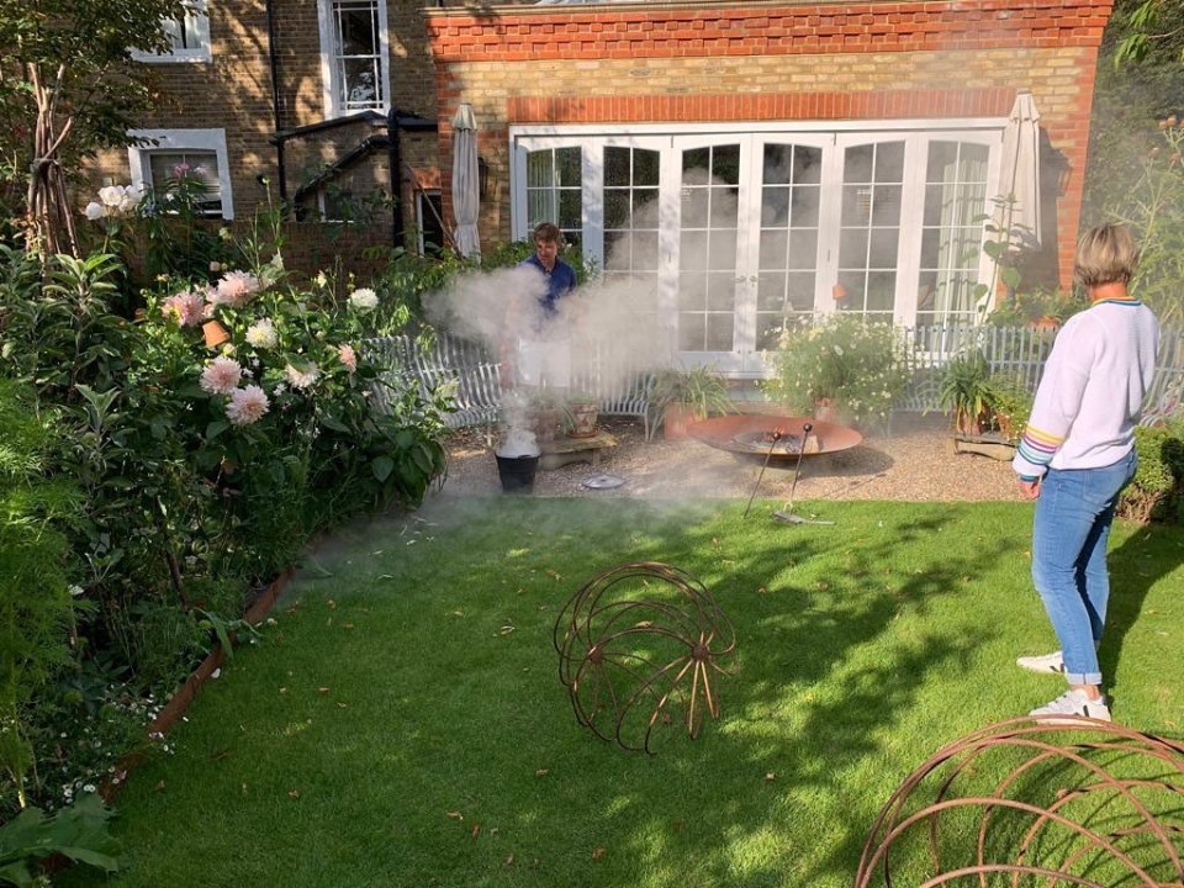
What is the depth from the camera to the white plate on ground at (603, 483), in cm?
686.3
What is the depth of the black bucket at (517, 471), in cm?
655.5
